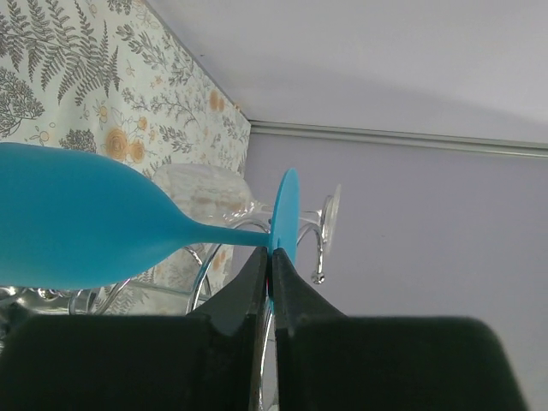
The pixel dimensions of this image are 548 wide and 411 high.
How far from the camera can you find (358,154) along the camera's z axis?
88.9 cm

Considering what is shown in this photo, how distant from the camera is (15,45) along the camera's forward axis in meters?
0.264

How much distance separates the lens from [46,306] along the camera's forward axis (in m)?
0.303

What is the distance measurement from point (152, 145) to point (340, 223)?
0.559 m

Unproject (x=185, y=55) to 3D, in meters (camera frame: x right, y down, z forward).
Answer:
(-0.142, -0.242, 0.519)

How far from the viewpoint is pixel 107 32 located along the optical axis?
356 millimetres

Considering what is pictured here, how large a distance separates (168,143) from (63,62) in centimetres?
20.3

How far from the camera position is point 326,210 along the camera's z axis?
0.301 meters

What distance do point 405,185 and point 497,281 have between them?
1.054 feet

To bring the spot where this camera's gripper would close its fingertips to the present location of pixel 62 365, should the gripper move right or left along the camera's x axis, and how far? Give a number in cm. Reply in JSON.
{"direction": "left", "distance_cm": 1.7}

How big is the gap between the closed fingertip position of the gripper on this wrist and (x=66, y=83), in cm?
29.2

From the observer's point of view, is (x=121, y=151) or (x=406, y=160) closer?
(x=121, y=151)

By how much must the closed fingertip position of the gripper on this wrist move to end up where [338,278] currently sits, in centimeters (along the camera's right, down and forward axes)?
(16.9, 16.4, 73.3)

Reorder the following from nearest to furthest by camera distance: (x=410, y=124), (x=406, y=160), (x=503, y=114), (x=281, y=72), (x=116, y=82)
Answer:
(x=116, y=82) < (x=281, y=72) < (x=503, y=114) < (x=410, y=124) < (x=406, y=160)

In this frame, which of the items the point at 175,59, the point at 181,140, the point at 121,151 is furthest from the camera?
the point at 181,140

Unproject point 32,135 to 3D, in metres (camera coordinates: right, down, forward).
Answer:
(-0.213, -0.065, 0.287)

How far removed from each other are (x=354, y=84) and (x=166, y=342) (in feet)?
2.099

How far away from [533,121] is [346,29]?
0.482m

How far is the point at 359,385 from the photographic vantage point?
0.100 feet

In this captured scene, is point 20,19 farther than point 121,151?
No

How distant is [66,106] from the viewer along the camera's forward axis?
318 mm

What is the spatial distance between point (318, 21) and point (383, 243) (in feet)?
1.945

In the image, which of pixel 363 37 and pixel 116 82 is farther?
pixel 363 37

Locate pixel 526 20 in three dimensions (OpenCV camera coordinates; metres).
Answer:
(0.284, -0.216, 0.375)

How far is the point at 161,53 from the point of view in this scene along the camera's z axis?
457 mm

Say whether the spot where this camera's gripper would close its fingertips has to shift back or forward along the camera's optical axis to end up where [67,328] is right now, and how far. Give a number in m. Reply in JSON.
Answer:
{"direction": "back", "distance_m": 0.116}

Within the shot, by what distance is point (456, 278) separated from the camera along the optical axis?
828 millimetres
